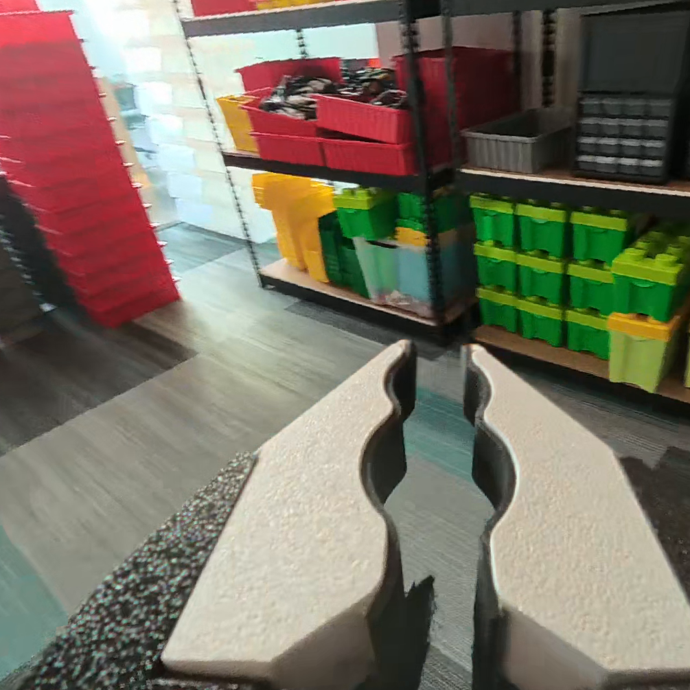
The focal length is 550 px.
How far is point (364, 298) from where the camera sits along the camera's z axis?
252.7 centimetres

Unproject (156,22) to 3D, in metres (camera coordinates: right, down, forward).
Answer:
(-0.928, -1.667, 3.374)

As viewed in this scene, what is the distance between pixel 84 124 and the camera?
8.733 feet

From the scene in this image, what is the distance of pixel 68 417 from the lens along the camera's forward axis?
226.4 centimetres

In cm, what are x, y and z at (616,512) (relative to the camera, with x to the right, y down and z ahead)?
(4.2, 2.6, 7.6)

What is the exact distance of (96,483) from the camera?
1.88 meters

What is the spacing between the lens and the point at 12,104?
250.1cm

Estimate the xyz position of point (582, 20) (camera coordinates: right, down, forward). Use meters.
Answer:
(0.596, -0.777, 1.361)

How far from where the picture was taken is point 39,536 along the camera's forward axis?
1.72 meters

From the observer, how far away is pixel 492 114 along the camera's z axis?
210.5cm

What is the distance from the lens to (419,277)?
7.157 feet

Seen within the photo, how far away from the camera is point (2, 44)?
244.4 centimetres

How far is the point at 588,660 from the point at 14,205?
3.42 metres
